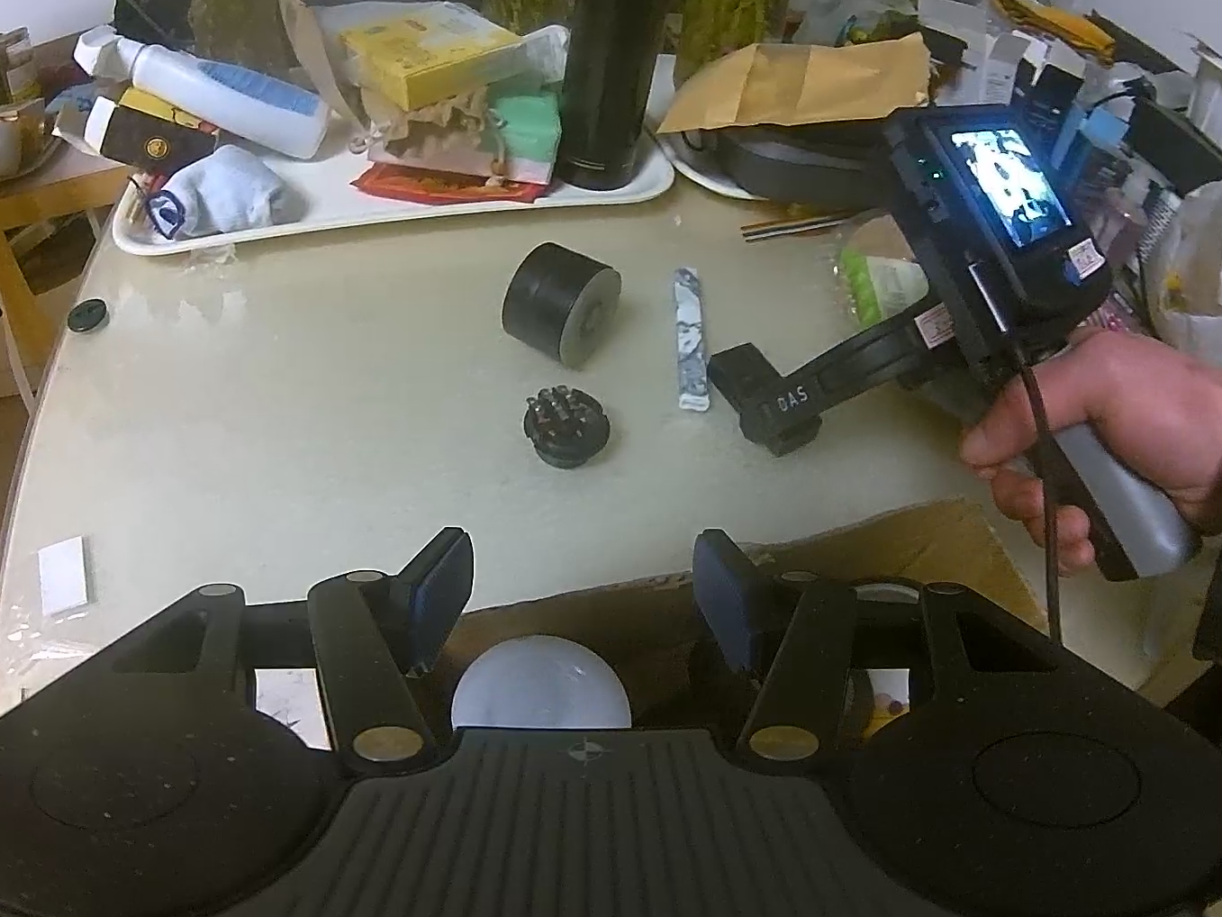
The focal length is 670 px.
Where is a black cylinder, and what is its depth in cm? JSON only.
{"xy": [559, 315], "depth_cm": 32.9}
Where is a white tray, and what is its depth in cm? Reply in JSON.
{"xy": [375, 216], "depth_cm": 41.2}
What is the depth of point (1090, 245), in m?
0.196
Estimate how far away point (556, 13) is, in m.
0.484
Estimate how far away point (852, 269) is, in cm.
42.0
